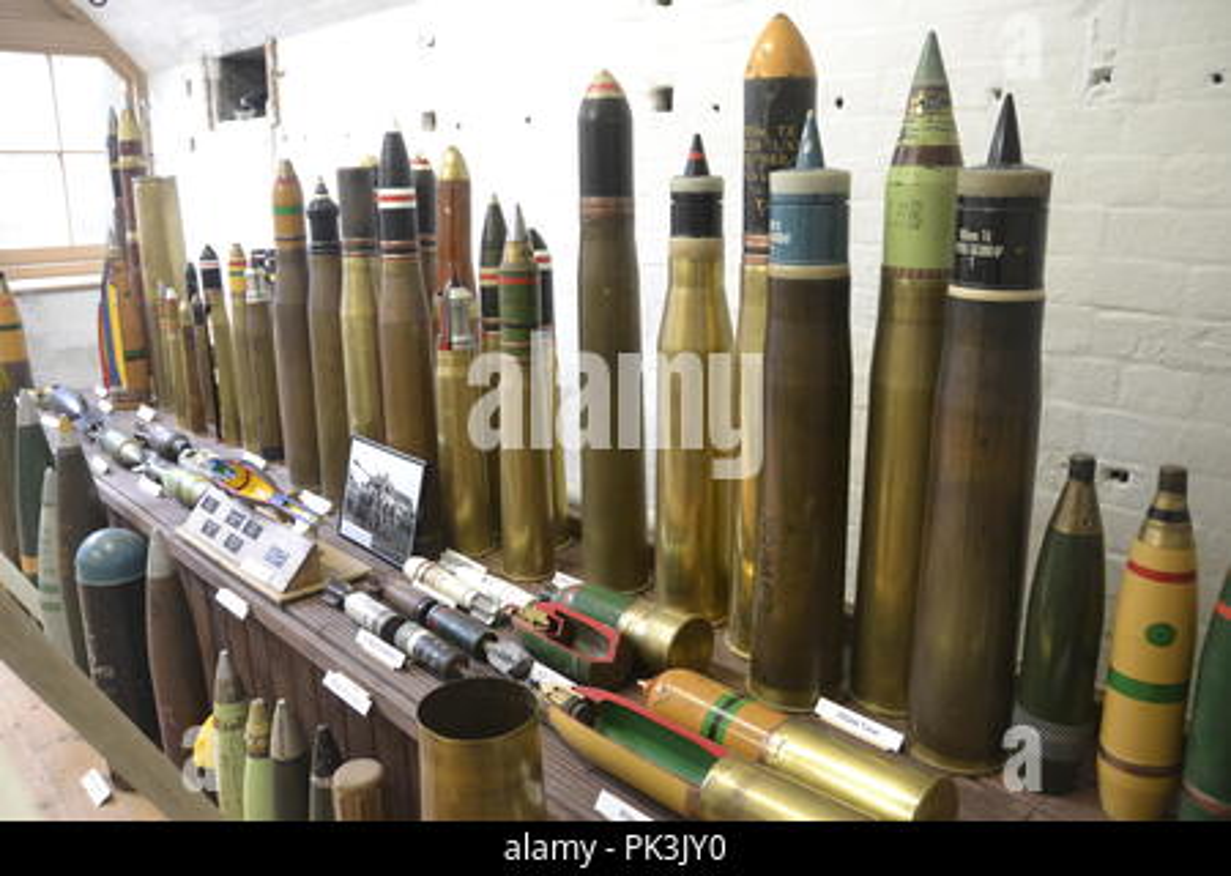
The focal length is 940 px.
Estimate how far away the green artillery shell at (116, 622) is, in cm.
155.0
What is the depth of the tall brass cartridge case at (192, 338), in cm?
190.9
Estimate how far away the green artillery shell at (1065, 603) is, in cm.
79.4
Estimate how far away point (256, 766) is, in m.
1.344
